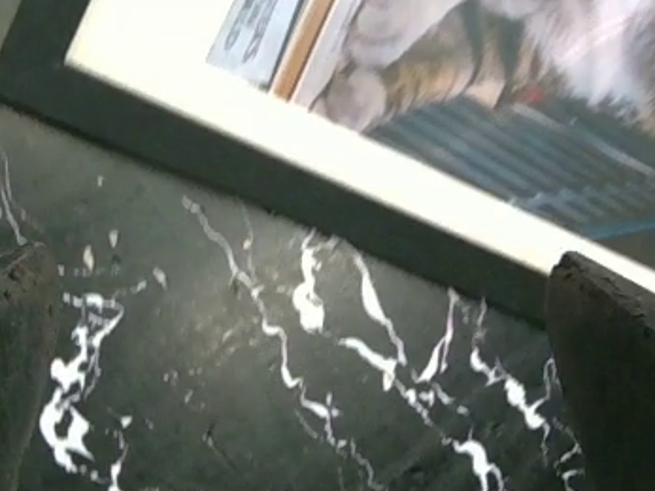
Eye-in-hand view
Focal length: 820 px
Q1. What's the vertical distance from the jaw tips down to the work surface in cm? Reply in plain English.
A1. The tips are 18.0 centimeters up.

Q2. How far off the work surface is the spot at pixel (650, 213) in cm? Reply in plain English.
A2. It's 2.0 centimeters up.

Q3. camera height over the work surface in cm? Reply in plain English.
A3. It's 32.1 centimeters up.

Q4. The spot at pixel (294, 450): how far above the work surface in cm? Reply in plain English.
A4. Its height is 0.0 centimeters.

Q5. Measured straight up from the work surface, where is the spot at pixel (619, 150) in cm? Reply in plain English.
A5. Its height is 2.4 centimeters.

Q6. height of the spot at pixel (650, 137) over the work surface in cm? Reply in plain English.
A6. Its height is 2.8 centimeters.

